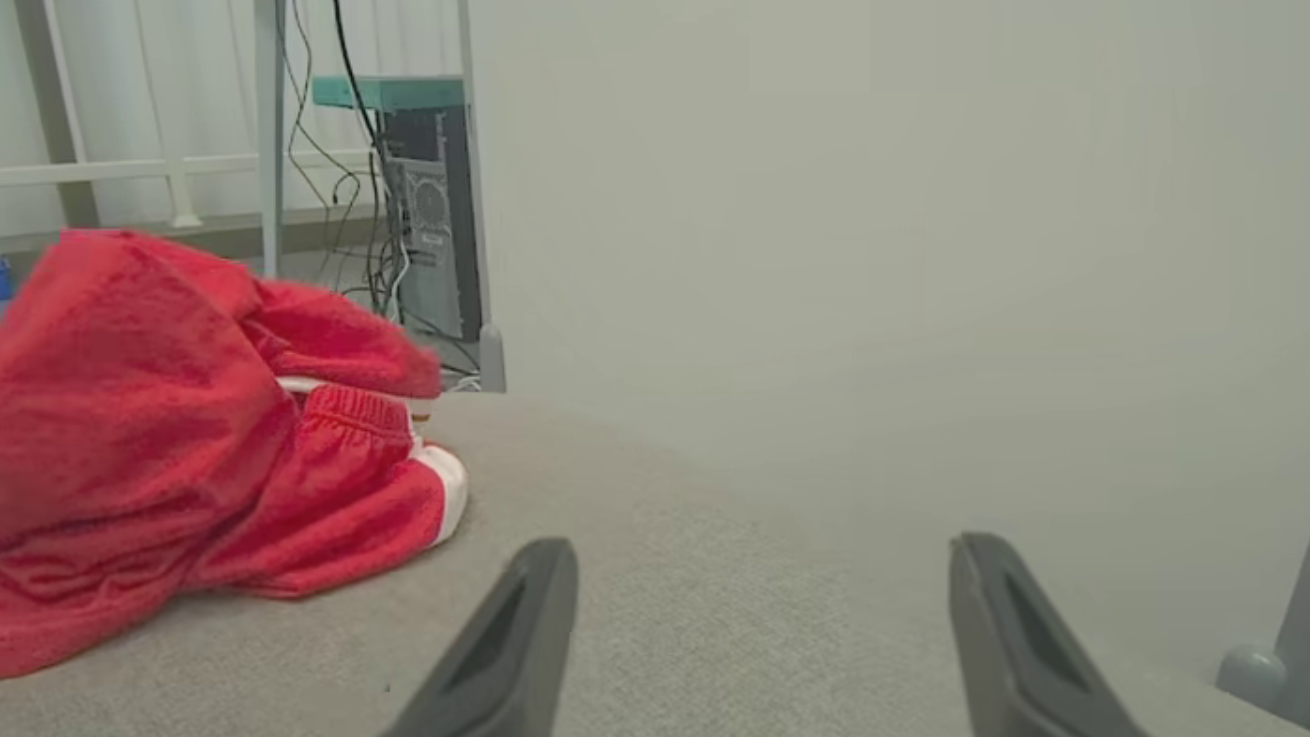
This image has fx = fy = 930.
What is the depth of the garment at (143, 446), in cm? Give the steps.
Real span ≈ 12.9 cm
Edge pixels: (83, 232), (184, 591)
Apparent span = sqrt((184 - 83)^2 + (591 - 232)^2) = 373 px
Depth = focal length * real span / apparent span = 930 * 12.9 / 373 = 32.2 cm
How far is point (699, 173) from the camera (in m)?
0.811
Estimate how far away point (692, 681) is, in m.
0.304
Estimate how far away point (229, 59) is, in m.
1.955
